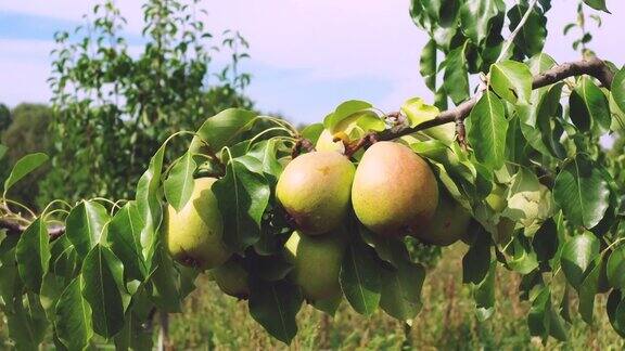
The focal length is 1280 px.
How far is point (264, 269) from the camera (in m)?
0.98
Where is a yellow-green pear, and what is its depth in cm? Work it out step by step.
Position in the image: (394, 191)
Edge pixels: (379, 142), (406, 234)
Apparent size = sqrt((406 - 379)^2 + (234 - 142)^2) = 96 px
Real size ≈ 7.0 cm
Depth = focal length * real size / apparent size = 1280 * 7.0 / 96 = 93.3 cm
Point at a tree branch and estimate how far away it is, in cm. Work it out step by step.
Position in the image: (470, 103)
Edge pixels: (351, 151), (604, 64)
Apparent size = sqrt((604 - 351)^2 + (151 - 64)^2) = 268 px
Real size ≈ 21.8 cm
Depth = focal length * real size / apparent size = 1280 * 21.8 / 268 = 104.1 cm
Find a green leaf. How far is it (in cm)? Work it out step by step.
Position in the image: (151, 204)
Edge pixels: (149, 267), (162, 145)
Apparent size = sqrt((162 - 149)^2 + (267 - 145)^2) = 123 px
Real size ≈ 9.2 cm
Depth = focal length * real size / apparent size = 1280 * 9.2 / 123 = 95.7 cm
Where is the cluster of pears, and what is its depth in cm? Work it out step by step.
Position in the image: (323, 216)
Edge pixels: (167, 246), (443, 192)
Apparent size = sqrt((443 - 167)^2 + (246 - 192)^2) = 281 px
Real size ≈ 20.7 cm
Depth = focal length * real size / apparent size = 1280 * 20.7 / 281 = 94.3 cm
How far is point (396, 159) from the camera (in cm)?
93.2
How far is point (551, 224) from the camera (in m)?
1.18
